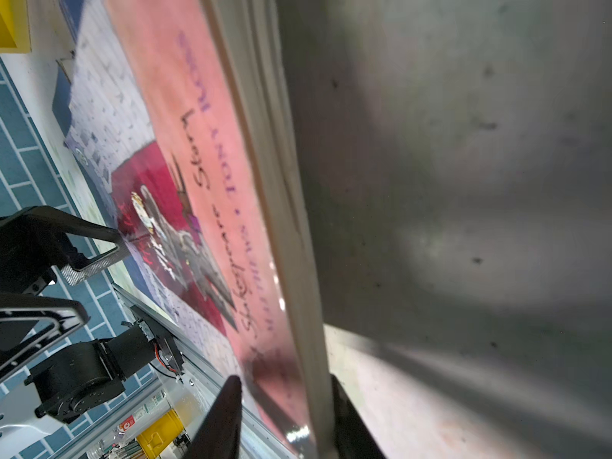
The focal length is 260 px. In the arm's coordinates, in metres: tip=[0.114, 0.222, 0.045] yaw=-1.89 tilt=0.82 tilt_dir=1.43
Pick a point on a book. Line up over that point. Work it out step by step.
Book: at (170, 204)
Where the gripper would land: (326, 333)
Offset right in the picture ≈ -0.062 m
Offset up in the picture ≈ 0.046 m
Picture right, in the arm's axes = (cos(yaw), sin(yaw)) = (cos(-1.89), sin(-1.89)) = (-0.314, -0.949)
Picture up, in the arm's axes = (-sin(yaw), cos(yaw)) = (0.949, -0.314)
Move = offset right × picture right + offset up × picture up = -0.062 × (-0.314, -0.949) + 0.046 × (0.949, -0.314) = (0.063, 0.044) m
Goal = tip + move = (0.114, 0.222) + (0.063, 0.044) = (0.177, 0.266) m
Distance to move = √(0.063² + 0.044²) = 0.077 m
Lined up before the move (within 0.02 m)? 0.077 ≥ 0.02, so no
